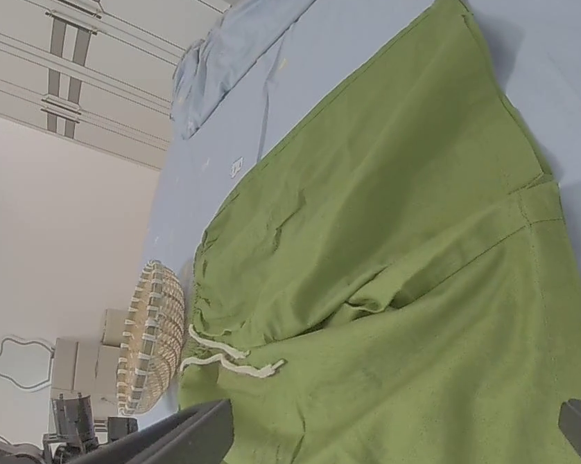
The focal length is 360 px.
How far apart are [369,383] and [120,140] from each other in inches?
94.97

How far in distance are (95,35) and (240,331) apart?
5.295 feet

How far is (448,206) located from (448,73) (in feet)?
0.297

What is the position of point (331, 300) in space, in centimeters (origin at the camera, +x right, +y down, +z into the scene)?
(2.9, 5.1, 26.6)

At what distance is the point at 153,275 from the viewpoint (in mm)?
619

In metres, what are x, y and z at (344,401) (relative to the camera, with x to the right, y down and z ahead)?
(0.034, 0.122, 0.243)

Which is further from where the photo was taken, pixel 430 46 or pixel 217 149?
pixel 217 149

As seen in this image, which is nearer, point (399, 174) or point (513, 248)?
point (513, 248)

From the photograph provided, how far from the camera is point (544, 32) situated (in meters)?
0.179

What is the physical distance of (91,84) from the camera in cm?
172.6

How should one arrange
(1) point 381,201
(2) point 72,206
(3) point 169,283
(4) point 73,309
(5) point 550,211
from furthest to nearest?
(4) point 73,309 → (2) point 72,206 → (3) point 169,283 → (1) point 381,201 → (5) point 550,211

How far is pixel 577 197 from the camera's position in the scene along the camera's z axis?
0.471ft

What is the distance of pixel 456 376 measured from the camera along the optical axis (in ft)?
0.555

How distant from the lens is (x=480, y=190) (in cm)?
18.8

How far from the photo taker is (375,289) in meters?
0.228

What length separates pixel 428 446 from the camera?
6.55 inches

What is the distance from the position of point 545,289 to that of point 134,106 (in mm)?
2120

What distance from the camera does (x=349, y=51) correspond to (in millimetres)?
397

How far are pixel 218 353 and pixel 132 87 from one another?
5.644 feet

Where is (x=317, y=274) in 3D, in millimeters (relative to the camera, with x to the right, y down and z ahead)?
(19, 31, 264)

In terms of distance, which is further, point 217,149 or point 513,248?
point 217,149

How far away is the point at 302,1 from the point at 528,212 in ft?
1.990

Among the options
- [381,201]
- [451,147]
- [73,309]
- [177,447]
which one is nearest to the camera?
[177,447]
